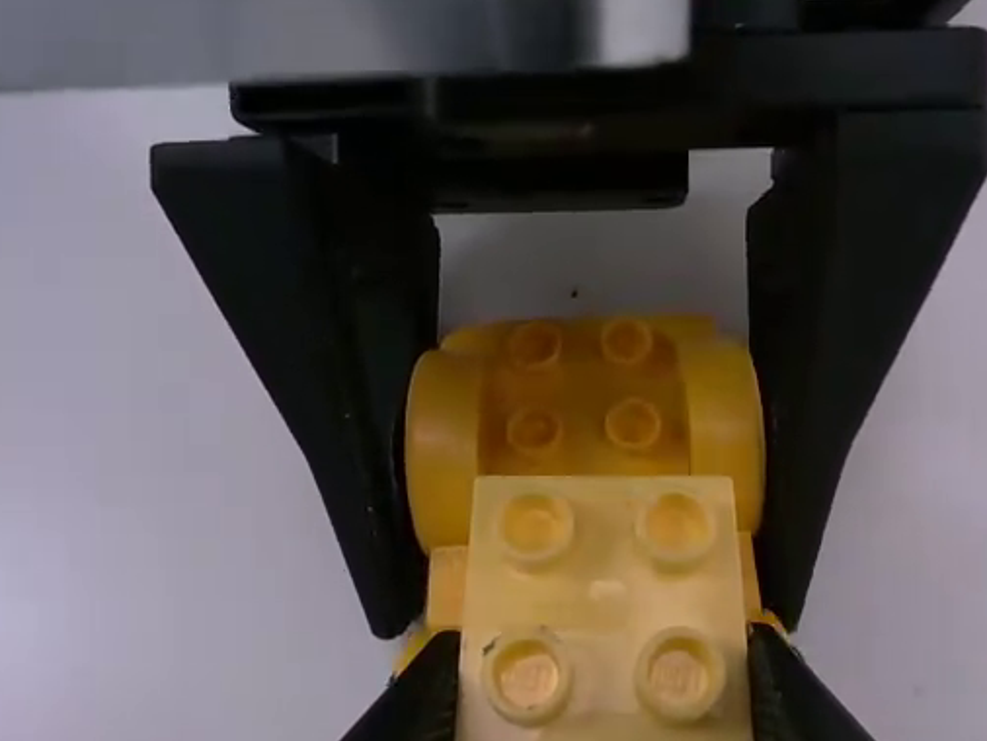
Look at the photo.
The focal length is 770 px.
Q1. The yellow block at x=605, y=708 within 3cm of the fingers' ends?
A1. Yep.

